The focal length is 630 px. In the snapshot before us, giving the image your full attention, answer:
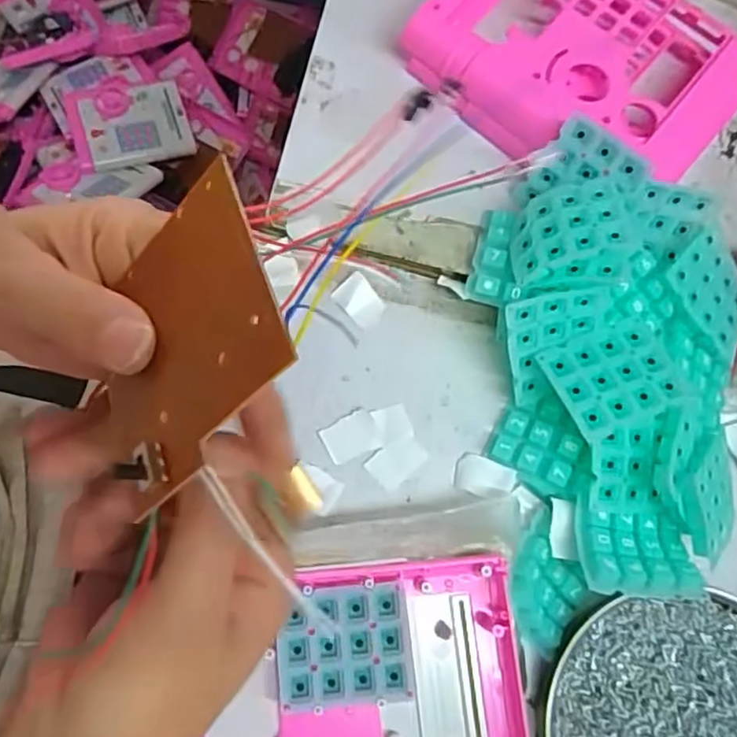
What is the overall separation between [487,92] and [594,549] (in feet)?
0.824

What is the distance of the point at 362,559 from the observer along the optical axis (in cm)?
29.5

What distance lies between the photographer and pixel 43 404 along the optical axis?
15.72 inches

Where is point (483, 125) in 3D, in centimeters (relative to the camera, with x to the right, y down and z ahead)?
(6.4, -14.0, 37.5)

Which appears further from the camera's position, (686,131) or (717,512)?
(686,131)

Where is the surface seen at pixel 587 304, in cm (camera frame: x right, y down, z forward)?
(10.7, -3.2, 32.8)

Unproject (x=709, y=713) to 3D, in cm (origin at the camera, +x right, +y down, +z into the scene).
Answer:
(16.5, 17.0, 32.9)

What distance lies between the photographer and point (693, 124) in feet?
1.229

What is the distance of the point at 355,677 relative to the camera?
28.5 centimetres

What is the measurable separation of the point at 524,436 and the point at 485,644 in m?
0.106

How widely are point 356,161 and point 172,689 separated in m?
0.154

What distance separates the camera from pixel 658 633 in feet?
1.103

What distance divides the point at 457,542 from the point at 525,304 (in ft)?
0.395

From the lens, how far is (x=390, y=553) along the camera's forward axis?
0.979 feet

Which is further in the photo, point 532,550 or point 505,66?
point 505,66

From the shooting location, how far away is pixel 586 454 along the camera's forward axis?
1.127 feet

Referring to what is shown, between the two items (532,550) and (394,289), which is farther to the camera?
(394,289)

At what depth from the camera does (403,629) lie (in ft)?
0.953

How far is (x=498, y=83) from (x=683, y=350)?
0.176 metres

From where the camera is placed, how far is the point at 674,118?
0.362 metres

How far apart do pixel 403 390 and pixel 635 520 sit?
13.2cm
